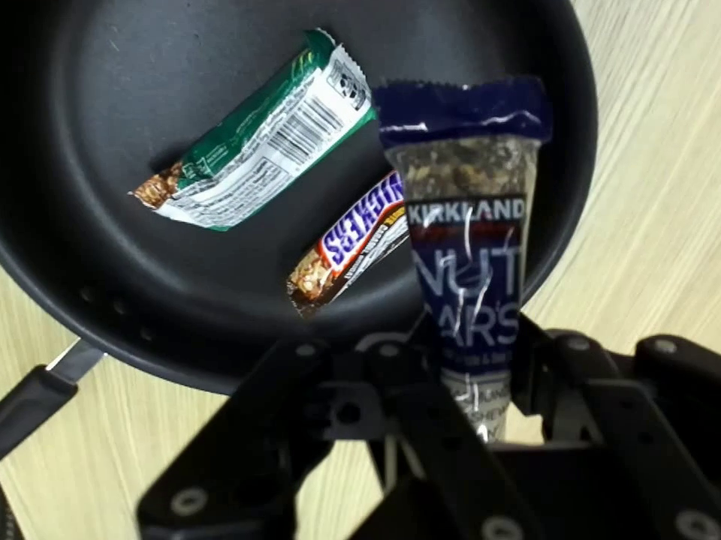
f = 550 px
In this picture, how far from the camera is the pan located at (x=128, y=67) in inches? Round it.
The z-distance from the camera to the pan located at (x=128, y=67) is 10 inches.
I'd like the distance from the camera to the nut bar located at (x=469, y=218). Give it in inches. Round it.
The depth of the nut bar located at (x=469, y=218) is 5 inches.
Can you tell how far the spot at (x=356, y=457) is from the camera in inches? Round it.
The spot at (x=356, y=457) is at a depth of 5 inches.
The spot at (x=396, y=516) vs the spot at (x=643, y=262): is the first one farther from the camera? Return a boolean.
False
Are the camera and the spot at (x=34, y=259) separated by more than 20 inches? Return a boolean.
False
How far is the spot at (x=615, y=148) from me, looking through this camera in inches? Round it.
The picture puts the spot at (x=615, y=148) at a depth of 12 inches.
Which one is farther, camera-wise: the spot at (x=586, y=172) or the spot at (x=351, y=292)?
Between the spot at (x=586, y=172) and the spot at (x=351, y=292), the more distant from the lens is the spot at (x=351, y=292).
distance from the nut bar located at (x=469, y=218) to the pan located at (x=128, y=67) in inches? Round it.
The 3D distance between the nut bar located at (x=469, y=218) and the pan located at (x=128, y=67) comes to 8 inches.
